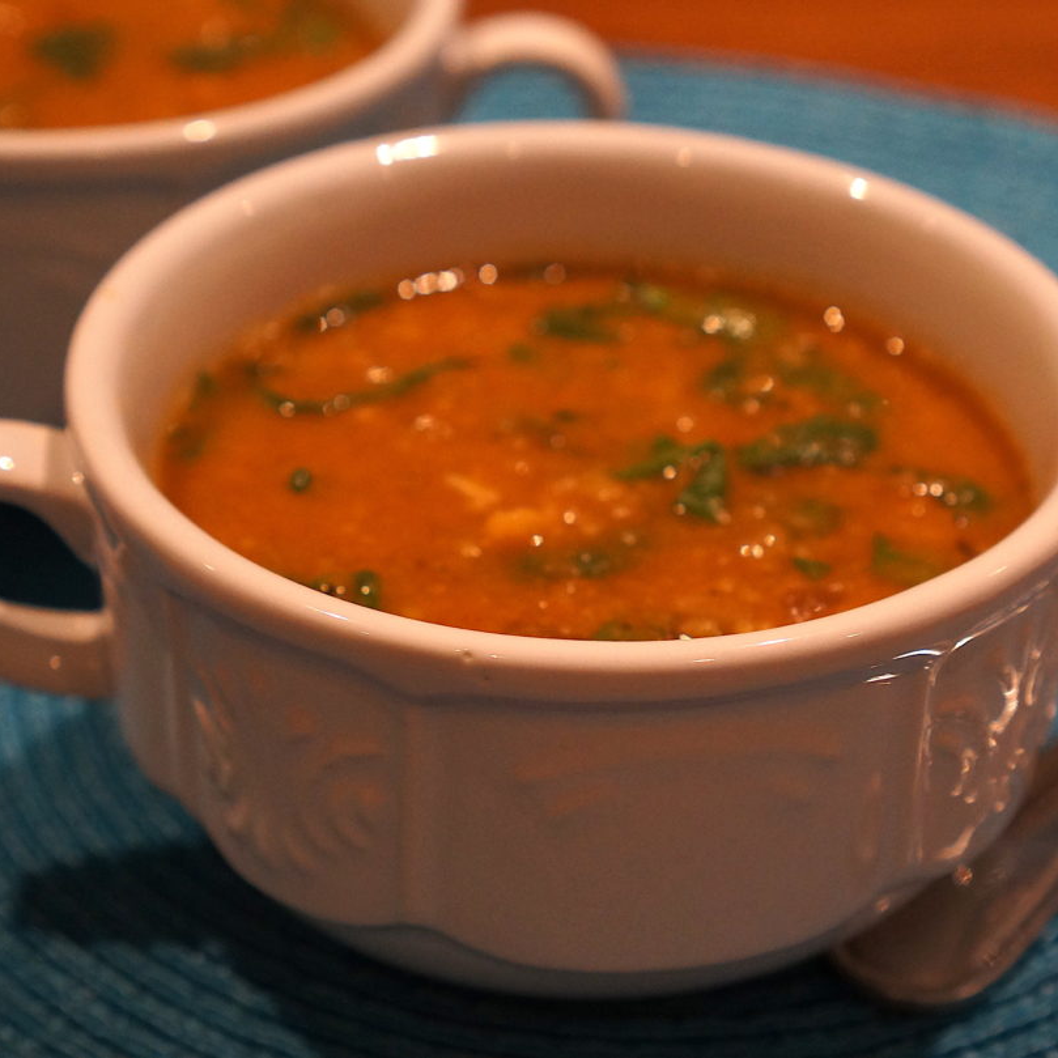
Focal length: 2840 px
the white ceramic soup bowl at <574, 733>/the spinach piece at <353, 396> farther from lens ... spinach piece
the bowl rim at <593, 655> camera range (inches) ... 11.3
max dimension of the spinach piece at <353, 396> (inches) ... 1.0
